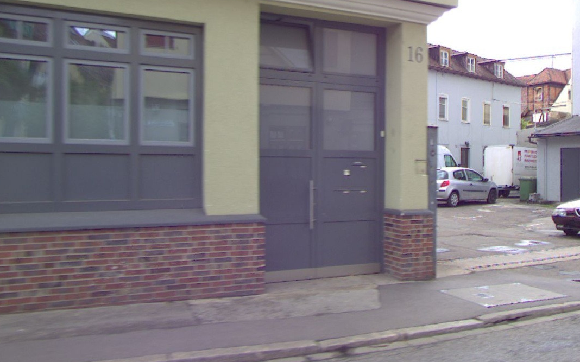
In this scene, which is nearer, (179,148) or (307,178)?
(179,148)

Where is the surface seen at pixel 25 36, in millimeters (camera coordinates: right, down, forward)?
(-2790, -1479, 5894)

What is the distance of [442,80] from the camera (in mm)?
30752

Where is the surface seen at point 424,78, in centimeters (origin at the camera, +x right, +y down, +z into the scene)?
(185, -136, 717)

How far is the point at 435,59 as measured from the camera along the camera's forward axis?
1201 inches

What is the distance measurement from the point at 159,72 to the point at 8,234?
2.31 m

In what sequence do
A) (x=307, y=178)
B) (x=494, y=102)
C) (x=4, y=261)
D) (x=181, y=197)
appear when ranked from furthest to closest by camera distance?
(x=494, y=102), (x=307, y=178), (x=181, y=197), (x=4, y=261)

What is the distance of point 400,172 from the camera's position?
7079mm

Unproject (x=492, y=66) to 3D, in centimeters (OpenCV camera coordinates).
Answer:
(1341, -729, 3427)

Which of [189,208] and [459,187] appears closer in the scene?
[189,208]

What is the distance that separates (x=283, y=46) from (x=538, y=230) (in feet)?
30.0

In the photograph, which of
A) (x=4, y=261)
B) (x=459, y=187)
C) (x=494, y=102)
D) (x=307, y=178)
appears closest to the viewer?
(x=4, y=261)

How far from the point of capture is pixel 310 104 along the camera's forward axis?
22.8 ft

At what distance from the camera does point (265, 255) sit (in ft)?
21.7

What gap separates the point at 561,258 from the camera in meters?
8.74

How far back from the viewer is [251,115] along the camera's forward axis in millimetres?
6297

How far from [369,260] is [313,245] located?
91 centimetres

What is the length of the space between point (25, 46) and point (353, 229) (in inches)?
170

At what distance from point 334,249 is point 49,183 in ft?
11.4

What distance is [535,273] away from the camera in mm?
7679

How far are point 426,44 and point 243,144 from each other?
292 cm

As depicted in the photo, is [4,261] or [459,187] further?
[459,187]

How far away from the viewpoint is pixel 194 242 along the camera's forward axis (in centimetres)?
602
